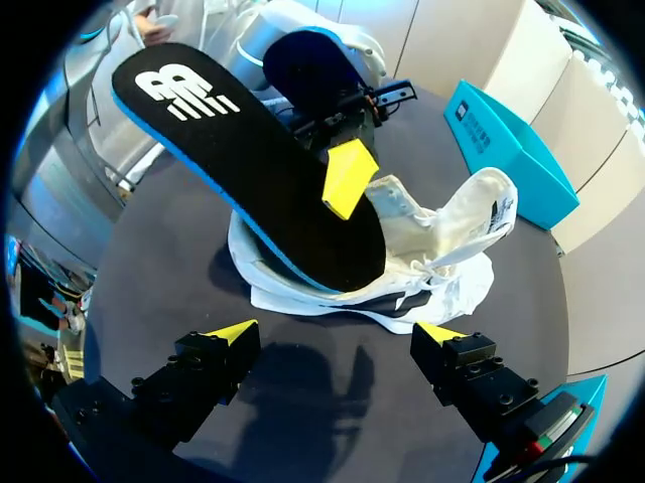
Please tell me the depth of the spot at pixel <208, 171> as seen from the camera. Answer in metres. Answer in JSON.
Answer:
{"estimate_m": 0.067}
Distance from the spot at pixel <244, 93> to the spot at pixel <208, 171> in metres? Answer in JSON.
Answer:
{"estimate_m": 0.050}
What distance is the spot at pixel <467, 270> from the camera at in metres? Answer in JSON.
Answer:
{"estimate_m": 0.197}
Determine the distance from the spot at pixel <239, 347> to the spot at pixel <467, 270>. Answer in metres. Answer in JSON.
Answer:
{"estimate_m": 0.219}
